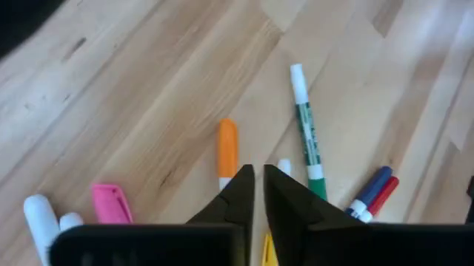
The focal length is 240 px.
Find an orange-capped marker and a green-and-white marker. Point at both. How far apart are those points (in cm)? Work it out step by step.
Orange-capped marker: pixel (227, 148), depth ≈ 15.9 cm
Green-and-white marker: pixel (306, 129), depth ≈ 18.2 cm
Offset across the image ≈ 6.1 cm
Depth offset = 18.2 - 15.9 = 2.3 cm
Distance = √(offset across the image² + depth offset²) = √(6.1² + 2.3²) = 6.5 cm
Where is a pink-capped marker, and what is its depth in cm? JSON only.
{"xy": [112, 205], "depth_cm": 12.9}
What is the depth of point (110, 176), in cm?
13.7
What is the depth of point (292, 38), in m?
0.189
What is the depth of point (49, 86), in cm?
12.6
